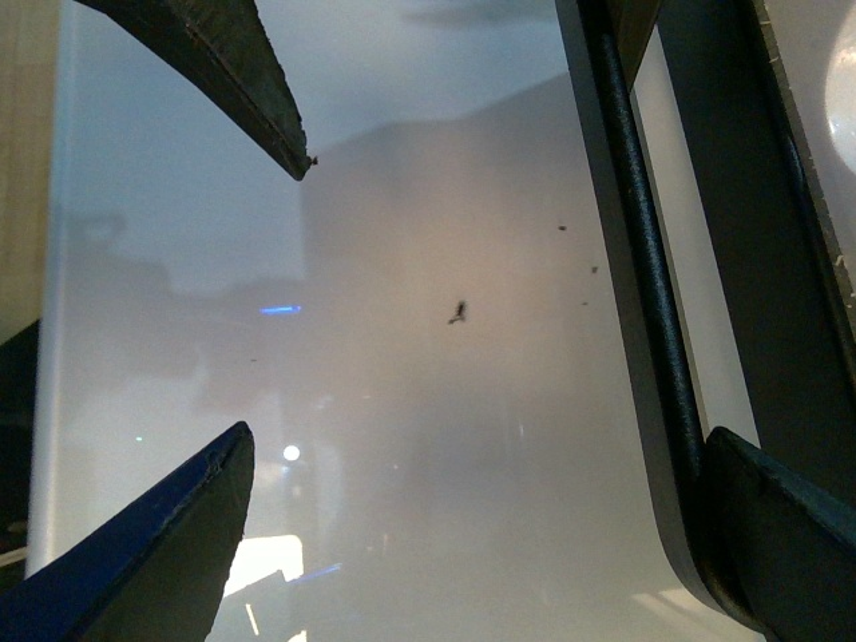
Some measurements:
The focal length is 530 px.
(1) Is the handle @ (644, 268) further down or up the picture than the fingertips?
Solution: up
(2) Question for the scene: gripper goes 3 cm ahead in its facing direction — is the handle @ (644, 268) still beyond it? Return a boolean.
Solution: false
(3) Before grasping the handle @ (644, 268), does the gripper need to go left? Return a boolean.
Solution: false
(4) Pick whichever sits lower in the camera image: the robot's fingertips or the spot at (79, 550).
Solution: the spot at (79, 550)
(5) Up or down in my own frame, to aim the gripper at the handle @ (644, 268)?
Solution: up
